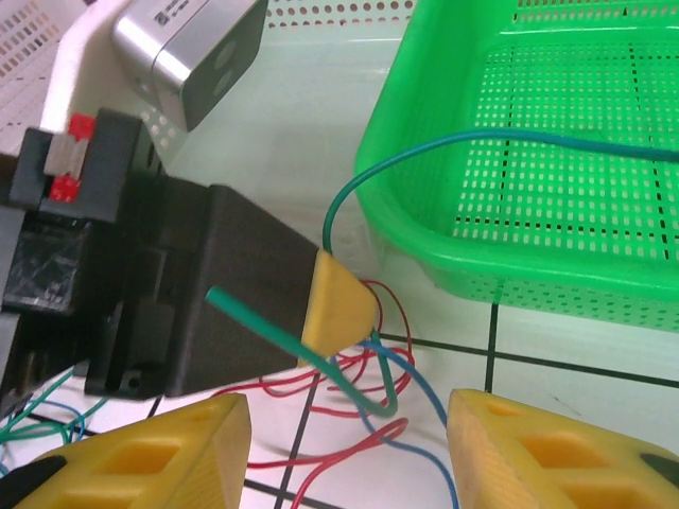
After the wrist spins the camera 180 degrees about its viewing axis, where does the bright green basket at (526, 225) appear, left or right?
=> Left.
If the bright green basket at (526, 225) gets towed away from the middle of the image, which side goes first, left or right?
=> Right.
